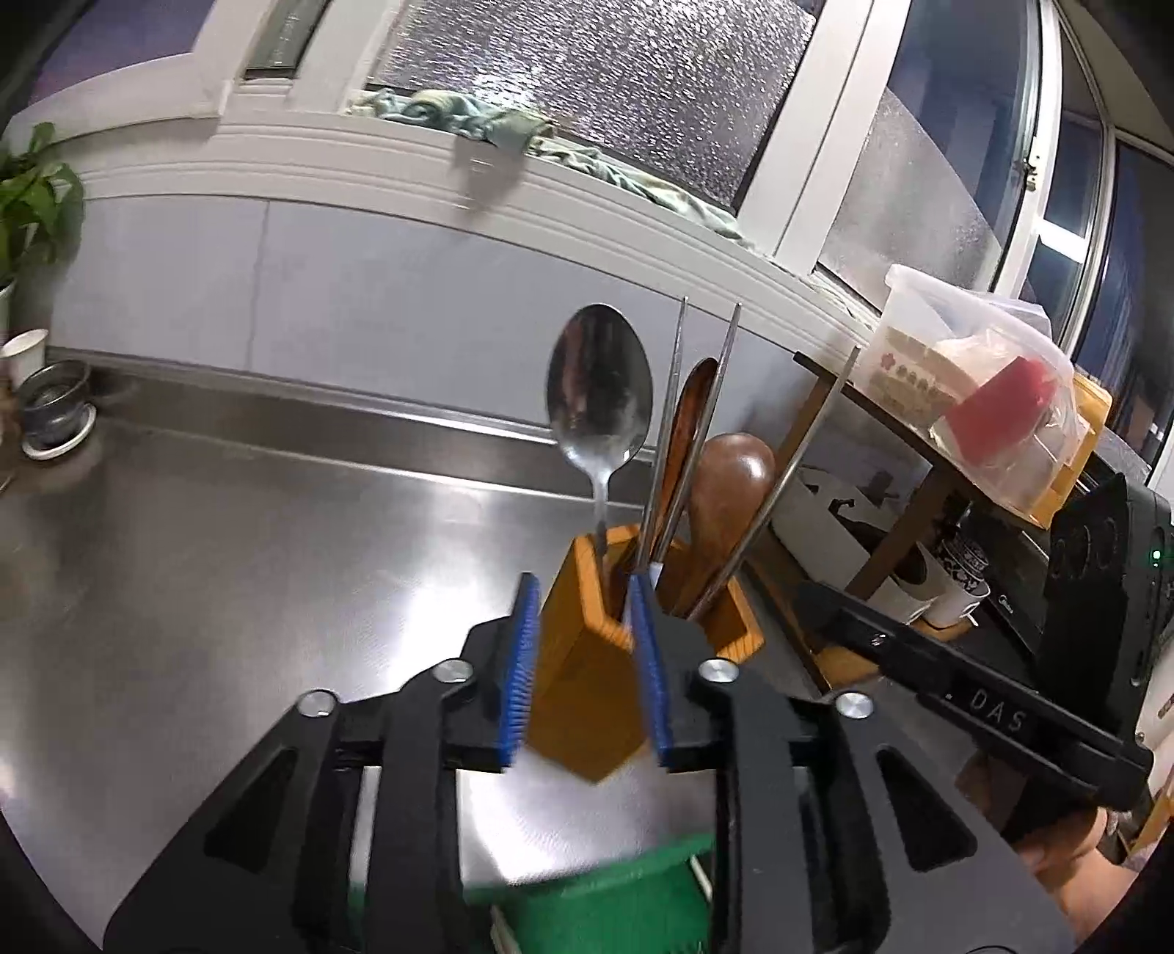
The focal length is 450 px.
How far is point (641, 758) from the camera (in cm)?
20.6
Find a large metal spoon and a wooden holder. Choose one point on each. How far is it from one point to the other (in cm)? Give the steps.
Large metal spoon: at (596, 376), depth ~ 17.1 cm
Wooden holder: at (585, 710), depth ~ 16.4 cm
Gap across the image ~ 13.3 cm
Depth gap = 17.1 - 16.4 = 0.7 cm
Straight-line distance = sqrt(gap across the image**2 + depth gap**2) = sqrt(13.3**2 + 0.7**2) = 13.3 cm
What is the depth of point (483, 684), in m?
0.077
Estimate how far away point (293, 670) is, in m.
0.171
